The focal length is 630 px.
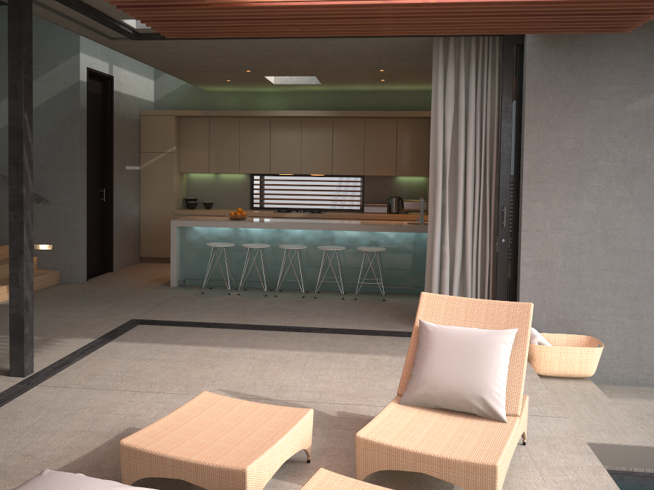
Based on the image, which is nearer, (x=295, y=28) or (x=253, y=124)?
(x=295, y=28)

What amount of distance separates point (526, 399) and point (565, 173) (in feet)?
8.73

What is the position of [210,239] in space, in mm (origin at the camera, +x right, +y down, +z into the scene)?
(-1586, -79, 8525)

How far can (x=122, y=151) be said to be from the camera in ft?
31.9

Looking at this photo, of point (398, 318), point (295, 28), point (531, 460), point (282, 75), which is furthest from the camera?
point (282, 75)

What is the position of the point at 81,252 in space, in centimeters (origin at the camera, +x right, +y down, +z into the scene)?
(-337, 10, 860)

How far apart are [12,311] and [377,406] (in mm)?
2786

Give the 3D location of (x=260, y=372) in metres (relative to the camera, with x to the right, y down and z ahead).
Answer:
(-0.53, 1.01, 5.07)

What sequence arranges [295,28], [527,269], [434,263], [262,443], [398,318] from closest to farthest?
[262,443], [295,28], [527,269], [434,263], [398,318]

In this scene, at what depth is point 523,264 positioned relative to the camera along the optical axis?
5847mm

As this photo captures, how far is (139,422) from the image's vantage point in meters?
4.04

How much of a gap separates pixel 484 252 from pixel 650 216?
151 cm

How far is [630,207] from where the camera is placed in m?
5.69

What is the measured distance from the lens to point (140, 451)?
303 centimetres

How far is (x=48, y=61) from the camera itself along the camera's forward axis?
831 cm

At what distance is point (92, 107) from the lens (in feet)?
29.4

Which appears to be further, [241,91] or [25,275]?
[241,91]

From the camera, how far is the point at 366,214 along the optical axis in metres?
10.2

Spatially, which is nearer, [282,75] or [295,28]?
[295,28]

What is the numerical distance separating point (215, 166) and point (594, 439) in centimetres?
766

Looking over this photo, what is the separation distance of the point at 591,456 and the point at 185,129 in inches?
333

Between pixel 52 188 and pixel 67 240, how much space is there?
0.73 m

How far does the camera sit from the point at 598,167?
5677 millimetres
